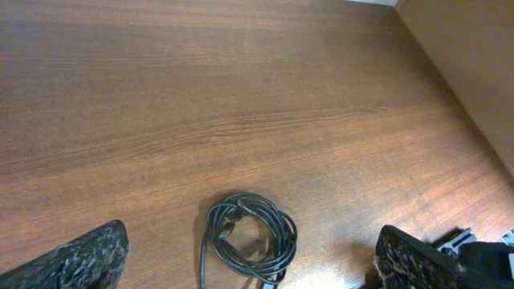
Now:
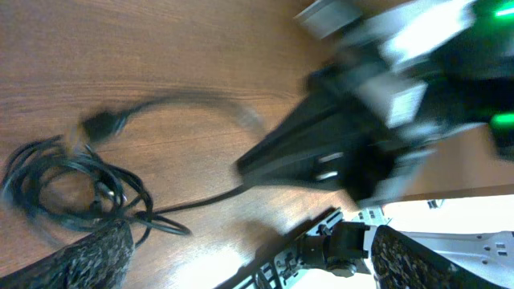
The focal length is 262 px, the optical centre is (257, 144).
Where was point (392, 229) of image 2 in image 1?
on the gripper
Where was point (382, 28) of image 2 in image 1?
moved
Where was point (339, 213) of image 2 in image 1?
[469, 235]
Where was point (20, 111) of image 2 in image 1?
[156, 152]
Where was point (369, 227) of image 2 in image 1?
[511, 248]
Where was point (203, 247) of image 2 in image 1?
[307, 266]
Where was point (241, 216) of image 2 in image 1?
[343, 236]
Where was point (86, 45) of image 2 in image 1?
[194, 95]
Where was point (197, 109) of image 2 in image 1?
[287, 134]
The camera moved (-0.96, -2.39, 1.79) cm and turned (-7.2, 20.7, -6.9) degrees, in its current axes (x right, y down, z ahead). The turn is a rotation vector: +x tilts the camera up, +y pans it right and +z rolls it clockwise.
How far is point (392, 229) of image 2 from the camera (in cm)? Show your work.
Match in image 1: it moves with the camera, so can't triangulate
Depth by eye ~ 8.7 cm
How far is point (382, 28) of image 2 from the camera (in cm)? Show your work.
Match in image 1: it moved, so can't triangulate
Depth by eye ~ 12.4 cm
